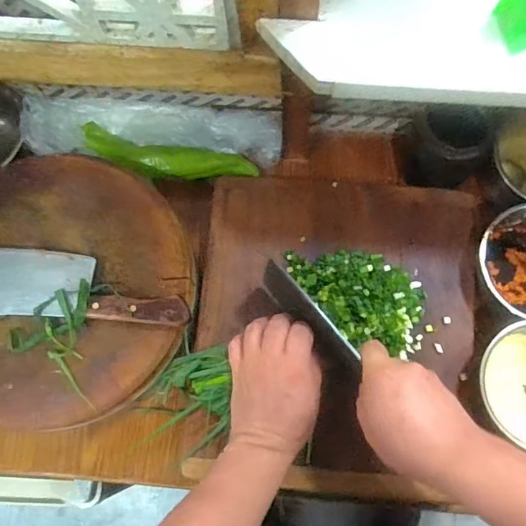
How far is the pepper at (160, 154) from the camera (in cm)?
59.9
